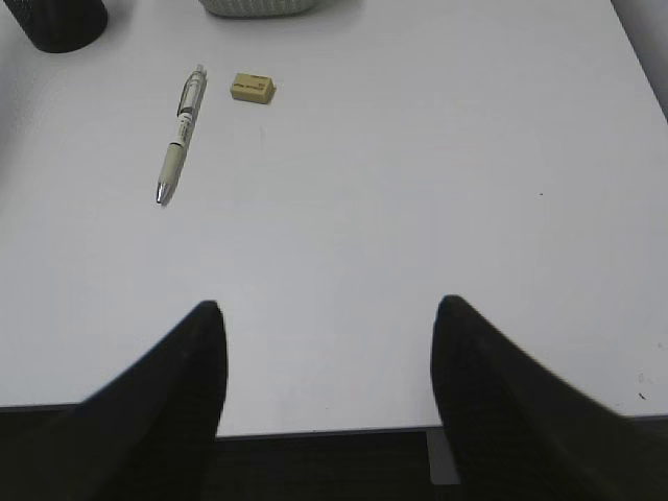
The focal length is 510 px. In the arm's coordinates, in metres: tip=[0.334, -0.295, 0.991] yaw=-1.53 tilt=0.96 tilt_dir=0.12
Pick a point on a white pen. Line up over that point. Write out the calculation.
White pen: at (195, 84)
Where the gripper would land: (364, 451)
Offset right in the picture ~ -0.135 m
Offset up in the picture ~ 0.301 m
Picture right, in the arm's axes = (cos(yaw), sin(yaw)) = (cos(-1.53), sin(-1.53)) = (0.041, -0.999)
Picture up, in the arm's axes = (-sin(yaw), cos(yaw)) = (0.999, 0.041)
Move = offset right * picture right + offset up * picture up = -0.135 * (0.041, -0.999) + 0.301 * (0.999, 0.041) = (0.295, 0.147) m
Target = tip + move = (0.334, -0.295) + (0.295, 0.147) = (0.629, -0.148) m
Length of the move = sqrt(0.295**2 + 0.147**2) = 0.330 m
Already lined up (within 0.02 m)? 0.330 >= 0.02, so no
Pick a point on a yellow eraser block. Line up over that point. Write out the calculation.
Yellow eraser block: at (248, 88)
Where the gripper would land: (364, 451)
Offset right in the picture ~ -0.085 m
Offset up in the picture ~ 0.283 m
Picture right, in the arm's axes = (cos(yaw), sin(yaw)) = (cos(-1.53), sin(-1.53)) = (0.041, -0.999)
Picture up, in the arm's axes = (-sin(yaw), cos(yaw)) = (0.999, 0.041)
Move = offset right * picture right + offset up * picture up = -0.085 * (0.041, -0.999) + 0.283 * (0.999, 0.041) = (0.279, 0.097) m
Target = tip + move = (0.334, -0.295) + (0.279, 0.097) = (0.613, -0.198) m
Length of the move = sqrt(0.279**2 + 0.097**2) = 0.295 m
Already lined up (within 0.02 m)? 0.295 >= 0.02, so no
